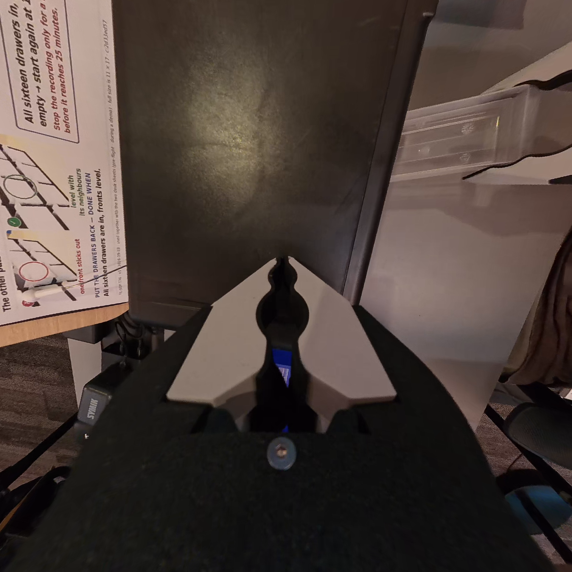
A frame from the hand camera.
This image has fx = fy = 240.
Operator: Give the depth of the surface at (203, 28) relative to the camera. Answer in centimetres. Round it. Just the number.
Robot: 12
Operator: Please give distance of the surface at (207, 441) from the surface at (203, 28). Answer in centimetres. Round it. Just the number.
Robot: 18
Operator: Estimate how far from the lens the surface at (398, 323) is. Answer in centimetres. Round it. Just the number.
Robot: 39
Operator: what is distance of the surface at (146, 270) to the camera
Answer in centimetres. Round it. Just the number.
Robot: 16
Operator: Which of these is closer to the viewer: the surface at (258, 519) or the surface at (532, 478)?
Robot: surface at (258, 519)
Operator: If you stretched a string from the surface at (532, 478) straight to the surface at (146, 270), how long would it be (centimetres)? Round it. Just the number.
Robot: 197
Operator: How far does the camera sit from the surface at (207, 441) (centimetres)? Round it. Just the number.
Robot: 5
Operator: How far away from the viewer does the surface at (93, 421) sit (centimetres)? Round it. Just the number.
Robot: 37
